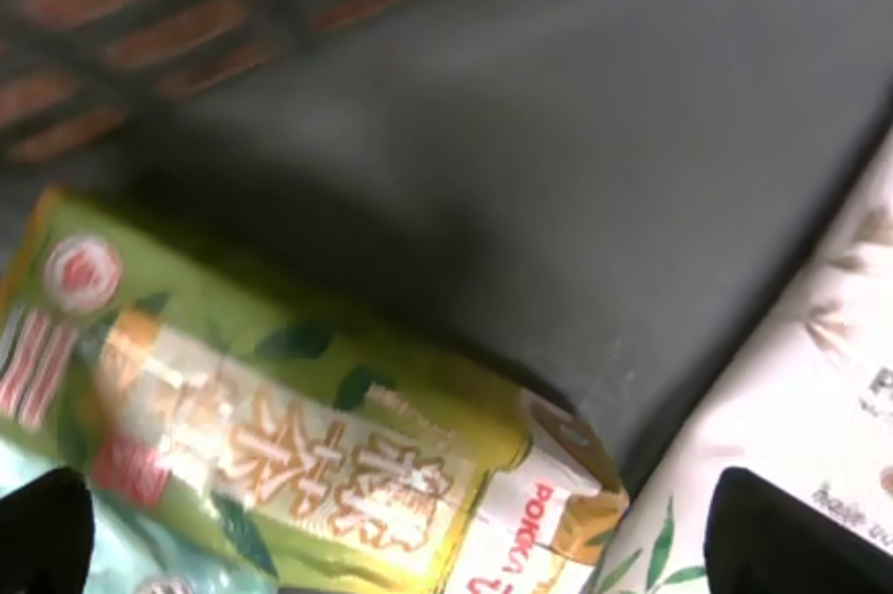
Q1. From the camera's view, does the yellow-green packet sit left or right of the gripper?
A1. left

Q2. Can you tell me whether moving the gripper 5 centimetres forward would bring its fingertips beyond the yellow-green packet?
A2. yes

